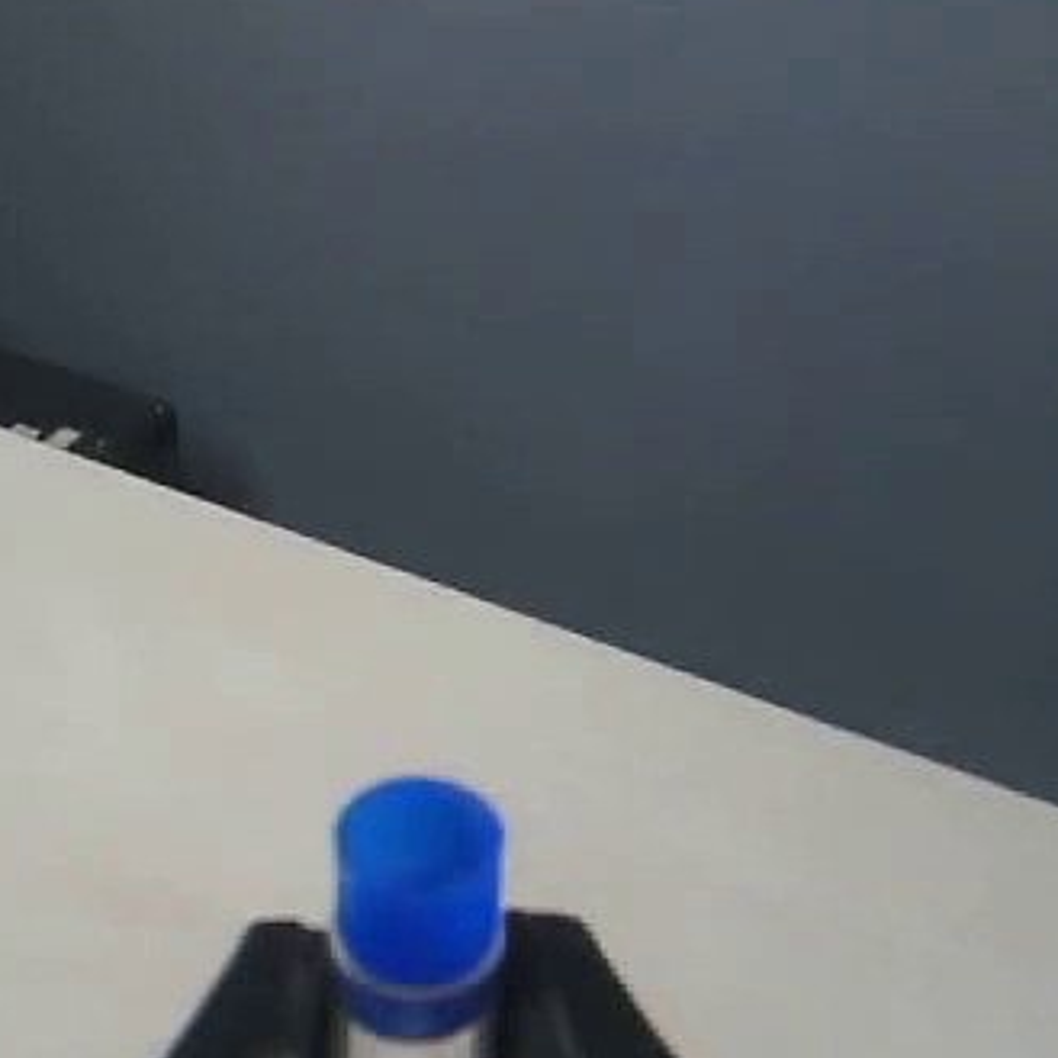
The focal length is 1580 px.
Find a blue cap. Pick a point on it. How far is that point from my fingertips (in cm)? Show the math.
Where the fingertips would meet: at (416, 1028), depth ≈ 12.0 cm
Blue cap: at (416, 837), depth ≈ 10.6 cm
Forward = object depth − fingertip depth = 10.6 − 12.0 = -1.4 cm
Right of the fingertips ≈ 0.0 cm
Down from the fingertips ≈ -1.7 cm
Distance = √(forward² + right² + down²) = √((-1.4)² + 0.0² + (-1.7)²) = 2.2 cm
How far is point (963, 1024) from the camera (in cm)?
39.9
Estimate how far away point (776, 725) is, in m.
0.49
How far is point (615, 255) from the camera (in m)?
0.75
